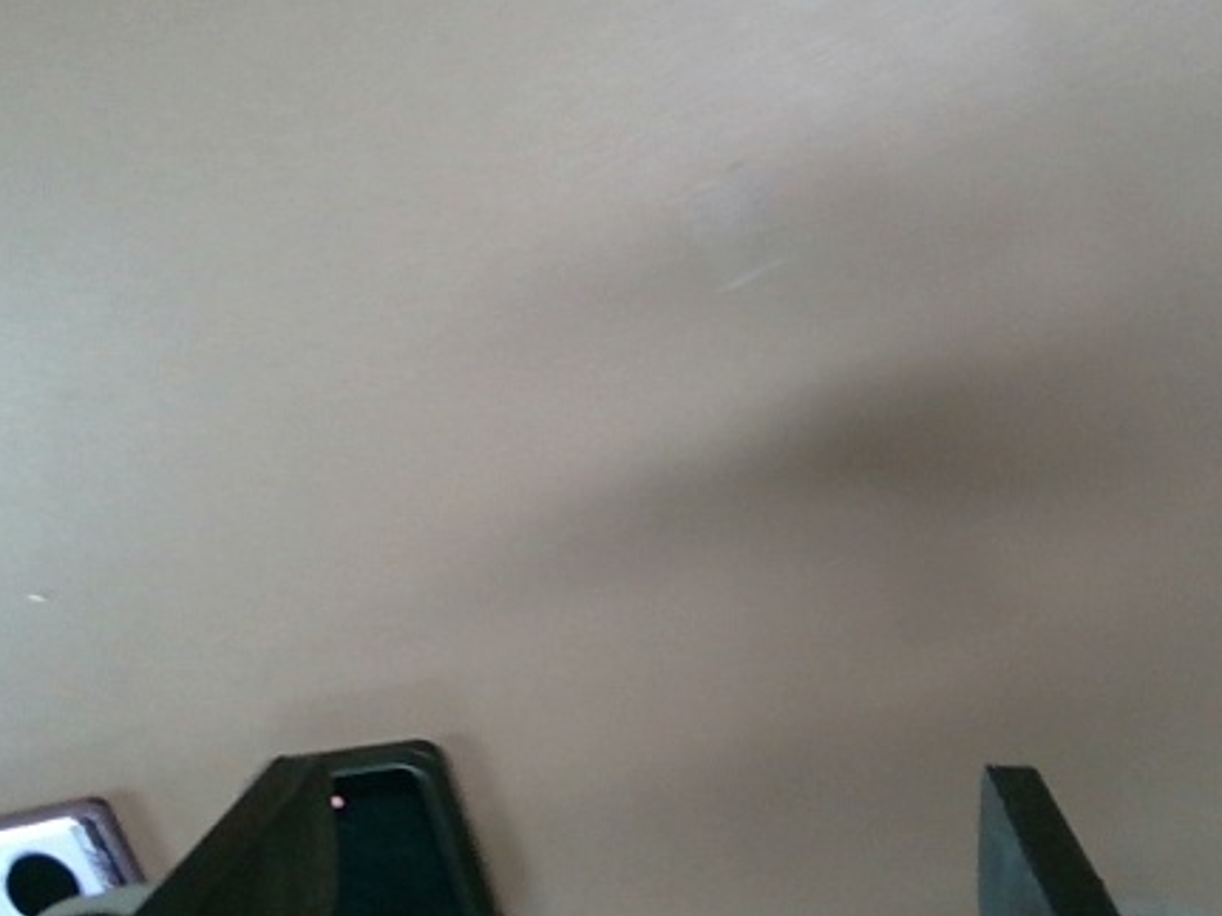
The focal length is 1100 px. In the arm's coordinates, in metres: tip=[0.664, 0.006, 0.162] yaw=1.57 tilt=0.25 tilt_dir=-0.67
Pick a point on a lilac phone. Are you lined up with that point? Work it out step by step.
Lilac phone: pixel (21, 886)
Going straight down, the gripper lands at: (782, 422)
Offset right in the image ≈ -0.277 m
Offset up in the image ≈ -0.180 m
Image right, in the arm's axes = (cos(yaw), sin(yaw)) = (cos(1.57), sin(1.57)) = (0.001, 1.000)
Image up, in the arm's axes = (-sin(yaw), cos(yaw)) = (-1.000, 0.001)
Move = offset right · image right + offset up · image up = -0.277 · (0.001, 1.000) + (-0.180) · (-1.000, 0.001) = (0.180, -0.277) m
New position = tip + move = (0.664, 0.006) + (0.180, -0.277) = (0.844, -0.271) m
Length of the move = √(0.180² + (-0.277)²) = 0.330 m
Lined up (within 0.02 m)? 0.330 ≥ 0.02, so no
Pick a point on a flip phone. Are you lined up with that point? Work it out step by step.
Flip phone: pixel (401, 866)
Going straight down, the gripper lands at: (782, 422)
Offset right in the image ≈ -0.130 m
Offset up in the image ≈ -0.158 m
Image right, in the arm's axes = (cos(yaw), sin(yaw)) = (cos(1.57), sin(1.57)) = (0.001, 1.000)
Image up, in the arm's axes = (-sin(yaw), cos(yaw)) = (-1.000, 0.001)
Move = offset right · image right + offset up · image up = -0.130 · (0.001, 1.000) + (-0.158) · (-1.000, 0.001) = (0.158, -0.130) m
New position = tip + move = (0.664, 0.006) + (0.158, -0.130) = (0.822, -0.124) m
Length of the move = √(0.158² + (-0.130)²) = 0.205 m
Lined up (within 0.02 m)? 0.205 ≥ 0.02, so no
